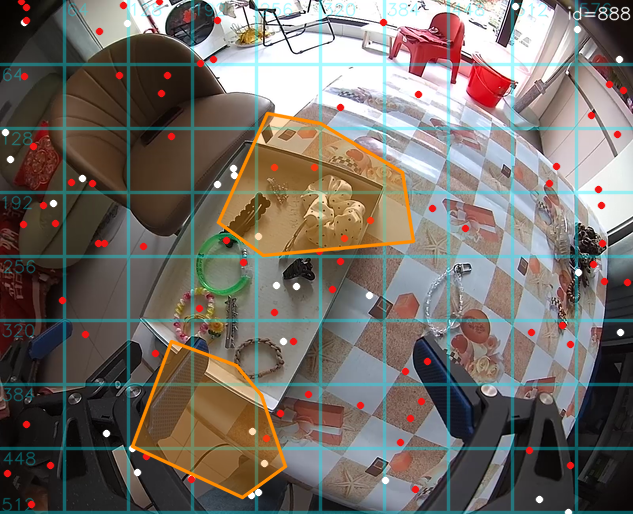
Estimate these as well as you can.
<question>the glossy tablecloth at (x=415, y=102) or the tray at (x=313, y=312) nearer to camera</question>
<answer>the tray</answer>
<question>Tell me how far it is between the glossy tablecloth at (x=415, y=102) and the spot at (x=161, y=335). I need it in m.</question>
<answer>0.571 m</answer>
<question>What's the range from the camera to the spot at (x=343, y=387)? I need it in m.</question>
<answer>0.258 m</answer>
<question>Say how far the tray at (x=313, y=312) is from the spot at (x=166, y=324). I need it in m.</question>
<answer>0.204 m</answer>
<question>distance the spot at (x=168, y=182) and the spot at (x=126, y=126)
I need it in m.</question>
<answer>0.379 m</answer>
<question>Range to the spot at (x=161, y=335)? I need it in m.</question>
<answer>0.261 m</answer>
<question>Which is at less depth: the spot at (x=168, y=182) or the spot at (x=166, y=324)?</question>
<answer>the spot at (x=166, y=324)</answer>
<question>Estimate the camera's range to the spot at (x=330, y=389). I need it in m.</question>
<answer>0.259 m</answer>
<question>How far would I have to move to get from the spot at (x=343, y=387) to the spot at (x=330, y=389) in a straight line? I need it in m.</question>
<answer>0.015 m</answer>
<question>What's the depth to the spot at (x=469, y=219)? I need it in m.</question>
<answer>0.294 m</answer>
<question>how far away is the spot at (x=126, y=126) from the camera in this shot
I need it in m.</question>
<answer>0.537 m</answer>
